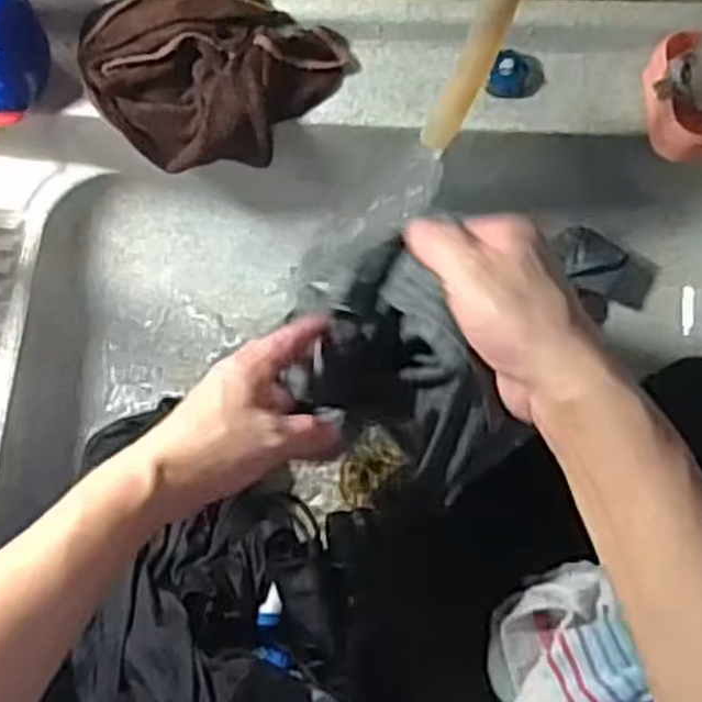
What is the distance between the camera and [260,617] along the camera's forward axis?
634 mm

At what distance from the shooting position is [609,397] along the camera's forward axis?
1.267 ft

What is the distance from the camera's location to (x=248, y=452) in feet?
1.51

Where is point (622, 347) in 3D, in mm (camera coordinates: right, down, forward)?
(224, -6, 764)

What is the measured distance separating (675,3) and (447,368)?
34.8cm

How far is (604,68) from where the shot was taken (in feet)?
2.05

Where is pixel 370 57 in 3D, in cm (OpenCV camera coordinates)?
(1.4, -21.3, 61.9)

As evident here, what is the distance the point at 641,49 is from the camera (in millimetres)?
626

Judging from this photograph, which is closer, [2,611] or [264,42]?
[2,611]

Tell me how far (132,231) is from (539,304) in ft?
1.43

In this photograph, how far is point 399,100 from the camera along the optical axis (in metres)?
0.61

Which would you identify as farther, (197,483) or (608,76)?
(608,76)

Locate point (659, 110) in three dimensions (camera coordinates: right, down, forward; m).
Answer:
(0.206, -0.163, 0.600)

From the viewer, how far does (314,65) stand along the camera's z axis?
1.936 ft

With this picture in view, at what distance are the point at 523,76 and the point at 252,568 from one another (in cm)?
39.7

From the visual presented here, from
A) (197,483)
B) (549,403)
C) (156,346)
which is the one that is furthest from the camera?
(156,346)

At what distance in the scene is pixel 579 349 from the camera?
39.2 cm

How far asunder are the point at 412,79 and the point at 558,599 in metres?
0.36

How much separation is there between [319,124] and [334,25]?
0.240 feet

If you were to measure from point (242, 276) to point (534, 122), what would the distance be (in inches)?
11.11

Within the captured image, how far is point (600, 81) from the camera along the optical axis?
2.049ft

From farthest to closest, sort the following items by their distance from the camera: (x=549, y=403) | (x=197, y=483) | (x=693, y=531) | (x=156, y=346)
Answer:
1. (x=156, y=346)
2. (x=197, y=483)
3. (x=549, y=403)
4. (x=693, y=531)
